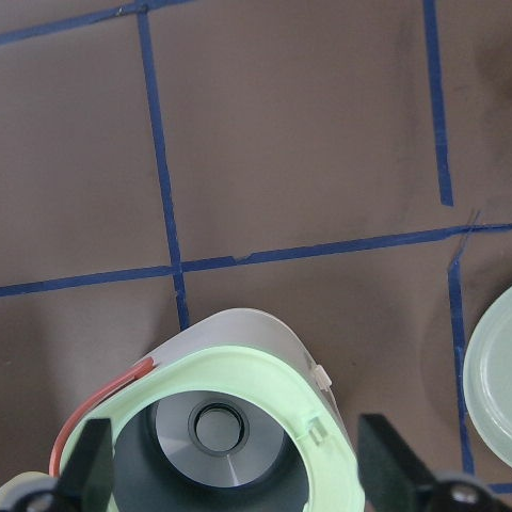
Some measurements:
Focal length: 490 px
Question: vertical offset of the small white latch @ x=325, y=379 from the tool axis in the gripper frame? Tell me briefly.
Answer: Move the gripper 5.5 centimetres down.

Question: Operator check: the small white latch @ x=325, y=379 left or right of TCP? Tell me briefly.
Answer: I'd say right.

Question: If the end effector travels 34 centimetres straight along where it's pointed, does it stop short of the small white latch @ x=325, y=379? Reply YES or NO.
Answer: NO

